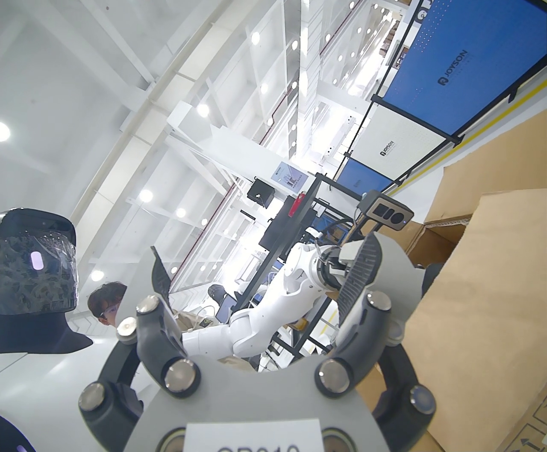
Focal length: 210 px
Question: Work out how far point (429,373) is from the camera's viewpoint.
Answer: I'd estimate 18.7 cm.

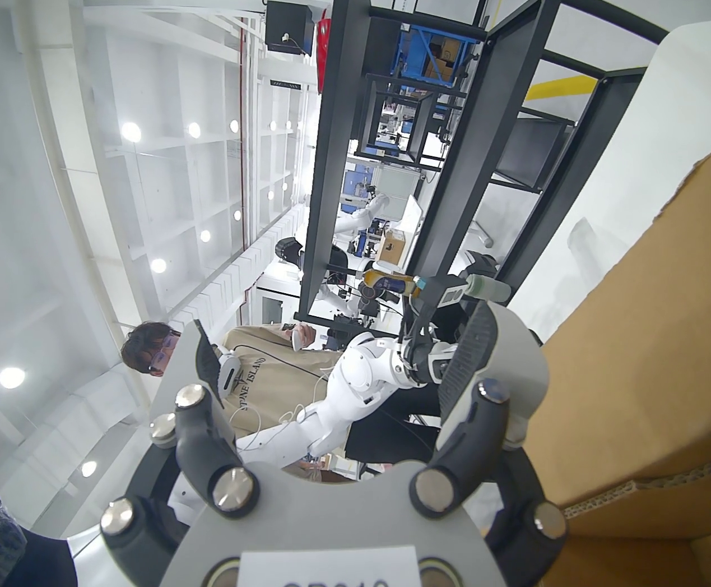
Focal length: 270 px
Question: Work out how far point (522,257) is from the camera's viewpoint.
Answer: I'd estimate 93.3 cm.

